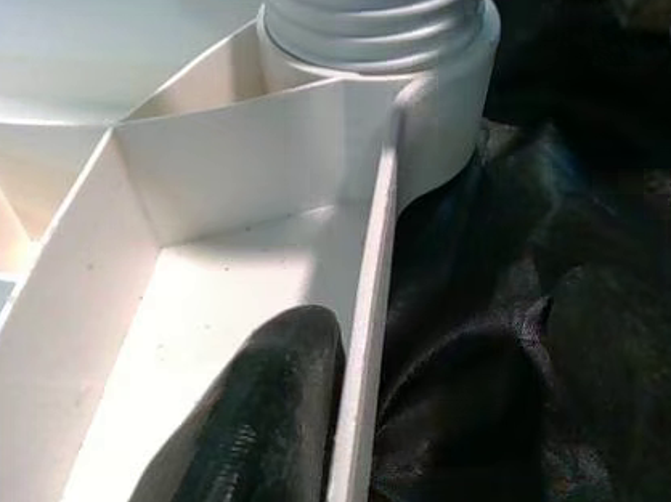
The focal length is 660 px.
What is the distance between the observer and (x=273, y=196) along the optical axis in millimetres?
154

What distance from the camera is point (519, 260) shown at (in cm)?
14.1

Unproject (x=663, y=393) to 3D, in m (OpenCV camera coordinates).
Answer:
(0.036, 0.016, 0.068)

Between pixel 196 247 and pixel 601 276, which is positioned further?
pixel 196 247

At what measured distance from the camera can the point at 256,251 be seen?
0.156 meters

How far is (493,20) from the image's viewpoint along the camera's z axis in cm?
14.1

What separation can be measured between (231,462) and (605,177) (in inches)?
4.97

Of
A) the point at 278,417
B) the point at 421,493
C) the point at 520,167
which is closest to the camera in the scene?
the point at 278,417

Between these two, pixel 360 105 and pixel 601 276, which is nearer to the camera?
pixel 601 276

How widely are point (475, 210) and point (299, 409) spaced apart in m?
0.090

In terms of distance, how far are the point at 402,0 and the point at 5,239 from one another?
105 millimetres

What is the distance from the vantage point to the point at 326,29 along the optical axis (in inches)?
5.01

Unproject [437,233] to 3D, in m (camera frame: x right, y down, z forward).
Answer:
(0.023, -0.004, 0.146)

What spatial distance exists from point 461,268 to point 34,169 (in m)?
0.098

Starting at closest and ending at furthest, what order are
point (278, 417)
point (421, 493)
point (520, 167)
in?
point (278, 417) → point (421, 493) → point (520, 167)

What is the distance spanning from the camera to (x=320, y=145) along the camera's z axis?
0.472ft

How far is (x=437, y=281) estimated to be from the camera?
0.138 meters

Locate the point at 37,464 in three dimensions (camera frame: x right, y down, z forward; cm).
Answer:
(-5.1, 3.7, 11.6)

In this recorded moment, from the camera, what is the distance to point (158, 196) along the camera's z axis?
5.99 inches

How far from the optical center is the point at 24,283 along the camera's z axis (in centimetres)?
11.3

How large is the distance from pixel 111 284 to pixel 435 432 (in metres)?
0.074

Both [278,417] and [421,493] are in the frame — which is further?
[421,493]

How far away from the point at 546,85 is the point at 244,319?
0.104 meters
